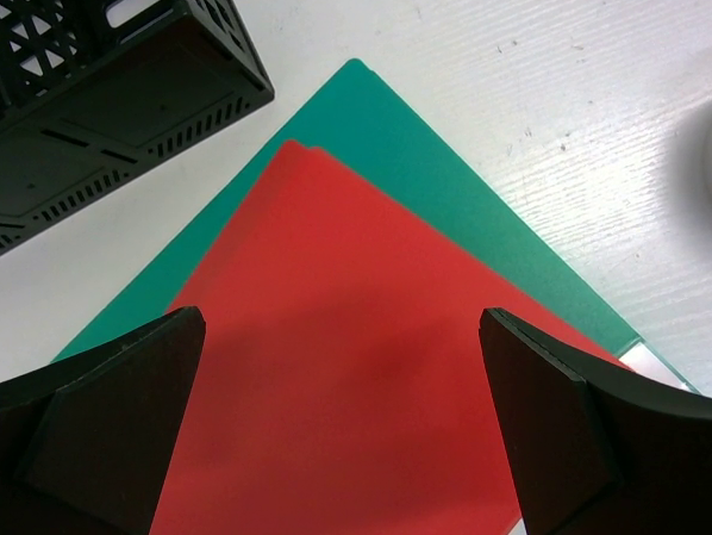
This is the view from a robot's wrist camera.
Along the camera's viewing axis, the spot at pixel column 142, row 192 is 27.2 centimeters out.
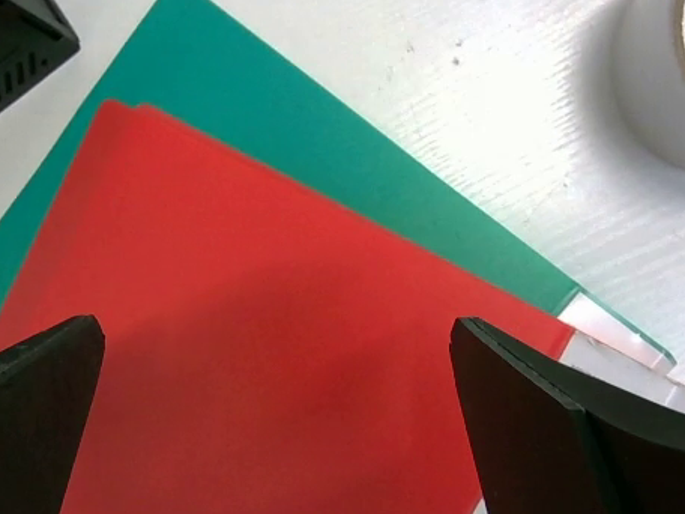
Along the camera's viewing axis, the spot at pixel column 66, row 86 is 23.9 centimeters out.
